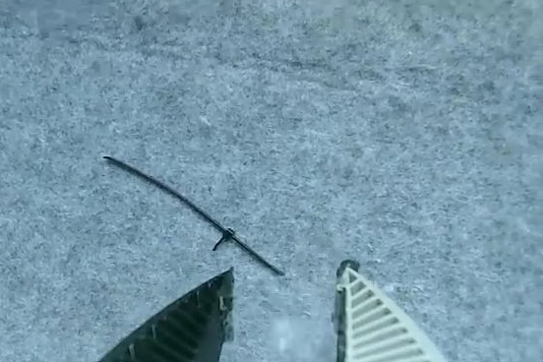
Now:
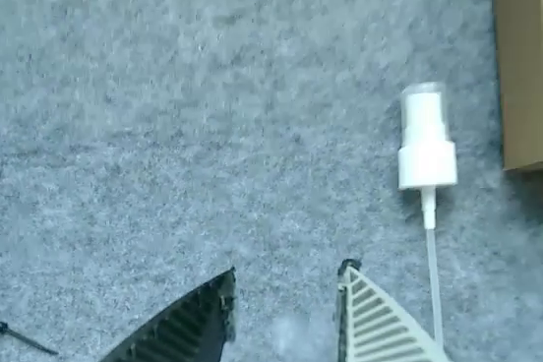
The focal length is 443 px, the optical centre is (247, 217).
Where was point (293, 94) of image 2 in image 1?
out of view
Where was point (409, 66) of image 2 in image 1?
out of view
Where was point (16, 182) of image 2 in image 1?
[282, 92]
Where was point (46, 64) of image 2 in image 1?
out of view
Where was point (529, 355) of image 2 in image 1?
out of view
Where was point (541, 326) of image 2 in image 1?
out of view
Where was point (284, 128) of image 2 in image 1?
out of view
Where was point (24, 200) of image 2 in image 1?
[285, 114]
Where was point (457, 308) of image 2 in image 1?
out of view
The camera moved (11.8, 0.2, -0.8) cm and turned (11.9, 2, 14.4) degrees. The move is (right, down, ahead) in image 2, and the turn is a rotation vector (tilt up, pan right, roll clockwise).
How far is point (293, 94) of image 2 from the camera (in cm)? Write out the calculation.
In image 1: out of view, so can't triangulate
Estimated depth ≈ 20.6 cm
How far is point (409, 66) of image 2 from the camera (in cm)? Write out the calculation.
In image 1: out of view, so can't triangulate
Estimated depth ≈ 19.8 cm
